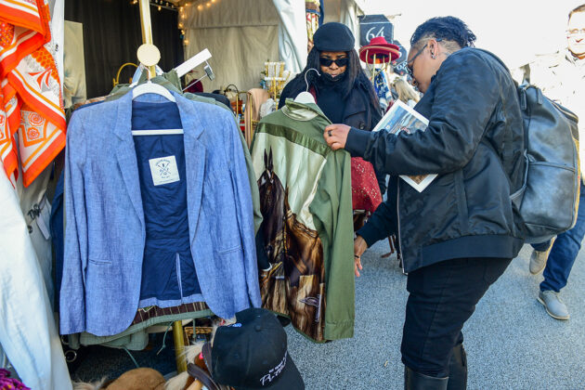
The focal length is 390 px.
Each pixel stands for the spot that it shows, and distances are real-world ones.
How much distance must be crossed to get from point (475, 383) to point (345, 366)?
72 cm

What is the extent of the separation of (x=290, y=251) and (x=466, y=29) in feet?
3.92

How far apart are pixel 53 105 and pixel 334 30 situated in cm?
170

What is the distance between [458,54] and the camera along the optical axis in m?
1.27

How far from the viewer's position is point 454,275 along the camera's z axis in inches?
51.8

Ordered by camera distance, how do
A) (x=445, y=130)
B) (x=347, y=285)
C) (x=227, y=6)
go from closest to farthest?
(x=445, y=130) → (x=347, y=285) → (x=227, y=6)

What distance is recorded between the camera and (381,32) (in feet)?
25.4

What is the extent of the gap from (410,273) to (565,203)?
56cm

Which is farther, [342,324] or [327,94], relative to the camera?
[327,94]

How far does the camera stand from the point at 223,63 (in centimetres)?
630

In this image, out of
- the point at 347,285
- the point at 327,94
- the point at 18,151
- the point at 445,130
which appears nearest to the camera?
the point at 445,130

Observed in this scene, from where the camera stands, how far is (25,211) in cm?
150

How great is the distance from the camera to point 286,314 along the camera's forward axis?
6.49ft

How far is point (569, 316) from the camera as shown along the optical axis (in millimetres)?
2924

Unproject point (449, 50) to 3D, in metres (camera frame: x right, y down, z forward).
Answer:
(0.56, -0.51, 1.40)

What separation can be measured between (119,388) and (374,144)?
137 cm

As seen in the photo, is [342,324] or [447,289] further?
[342,324]

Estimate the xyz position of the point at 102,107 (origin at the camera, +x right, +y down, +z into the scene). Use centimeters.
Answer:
(-69, -32, 143)

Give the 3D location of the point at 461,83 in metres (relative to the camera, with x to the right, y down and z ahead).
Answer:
(0.52, -0.34, 1.20)

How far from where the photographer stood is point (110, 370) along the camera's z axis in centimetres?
220

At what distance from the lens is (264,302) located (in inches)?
77.7

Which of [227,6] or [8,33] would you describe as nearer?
[8,33]

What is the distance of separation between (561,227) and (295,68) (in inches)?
103
